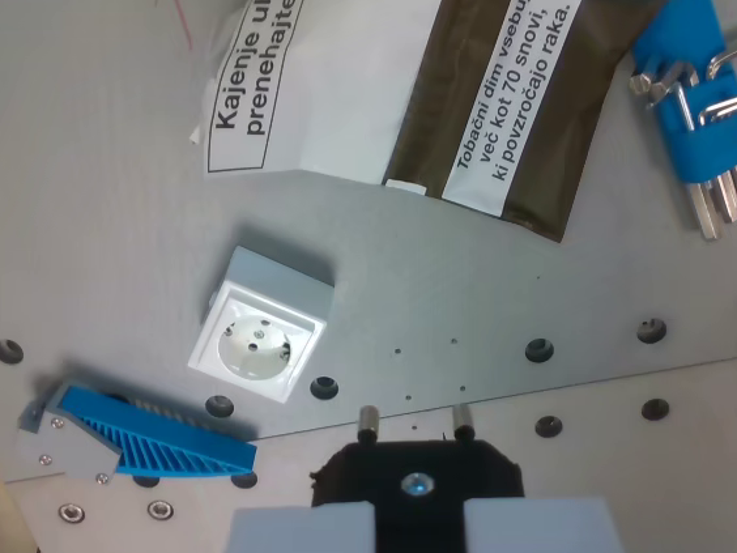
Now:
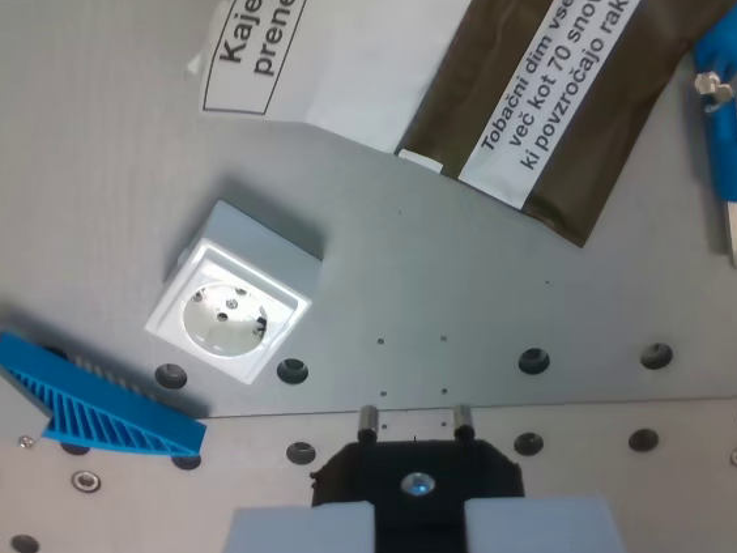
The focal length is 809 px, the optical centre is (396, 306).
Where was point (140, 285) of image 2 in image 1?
[181, 329]
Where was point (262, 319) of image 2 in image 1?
[286, 344]
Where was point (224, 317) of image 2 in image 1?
[254, 346]
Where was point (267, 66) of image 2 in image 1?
[257, 127]
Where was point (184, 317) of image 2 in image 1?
[220, 351]
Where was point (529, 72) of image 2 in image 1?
[488, 97]
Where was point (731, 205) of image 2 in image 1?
[691, 186]
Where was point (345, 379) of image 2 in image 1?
[372, 389]
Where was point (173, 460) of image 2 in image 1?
[232, 481]
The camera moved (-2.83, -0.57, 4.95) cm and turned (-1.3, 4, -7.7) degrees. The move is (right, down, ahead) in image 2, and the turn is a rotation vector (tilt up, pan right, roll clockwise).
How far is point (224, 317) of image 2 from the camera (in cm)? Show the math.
Match in image 1: (254, 346)
Lens distortion: small
Without the rotation = (254, 346) rotated by (1.3, -4, 7.7) degrees = (192, 305)
Disparity in x = 192 - 224 = -32 px
Pixels from centre = 192 - 396 = -204 px
Depth = (focal length * move right - pixels from centre * move ahead) / disparity = (809 * (-2.83) - (-204) * 4.95) / (-32) = (-2289.47 - (-1009.8)) / (-32) = -1279.67 / (-32) = 40.0 cm
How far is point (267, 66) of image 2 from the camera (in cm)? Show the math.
Match in image 1: (257, 127)
Lens distortion: small
Without the rotation = (257, 127) rotated by (1.3, -4, 7.7) degrees = (224, 84)
Disparity in x = 224 - 267 = -43 px
Pixels from centre = 224 - 396 = -172 px
Depth = (focal length * move right - pixels from centre * move ahead) / disparity = (809 * (-2.83) - (-172) * 4.95) / (-43) = (-2289.47 - (-851.4)) / (-43) = -1438.07 / (-43) = 33.4 cm
